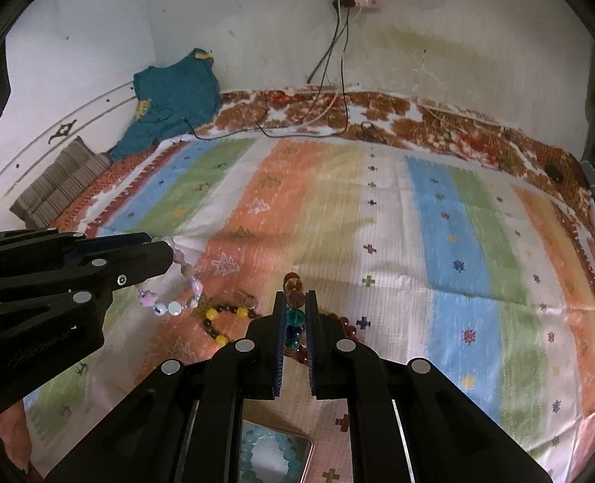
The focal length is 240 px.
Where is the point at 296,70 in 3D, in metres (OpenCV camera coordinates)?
(-0.004, -0.665, 0.762)

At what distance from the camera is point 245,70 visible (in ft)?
2.64

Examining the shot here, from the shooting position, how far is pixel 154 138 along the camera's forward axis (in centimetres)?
66.0

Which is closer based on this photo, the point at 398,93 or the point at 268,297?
the point at 268,297

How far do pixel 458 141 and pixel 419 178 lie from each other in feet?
1.06

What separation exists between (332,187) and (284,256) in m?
0.18

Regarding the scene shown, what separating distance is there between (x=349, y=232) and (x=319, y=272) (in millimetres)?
86

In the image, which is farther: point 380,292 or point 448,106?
point 448,106

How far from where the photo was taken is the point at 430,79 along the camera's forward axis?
0.62 metres

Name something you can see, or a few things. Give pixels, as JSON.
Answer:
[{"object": "pale bead bracelet", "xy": [183, 296]}, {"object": "light blue bead bracelet", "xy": [269, 456]}]

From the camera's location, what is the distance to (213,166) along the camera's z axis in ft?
1.68

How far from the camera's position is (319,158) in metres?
0.51

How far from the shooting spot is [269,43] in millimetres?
697

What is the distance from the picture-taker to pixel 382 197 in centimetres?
40.8

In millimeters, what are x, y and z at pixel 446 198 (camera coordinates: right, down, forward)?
(295, -86, 406)

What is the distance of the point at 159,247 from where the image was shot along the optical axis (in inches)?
4.34

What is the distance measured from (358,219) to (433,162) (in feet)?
1.07

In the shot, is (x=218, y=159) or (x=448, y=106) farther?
(x=448, y=106)
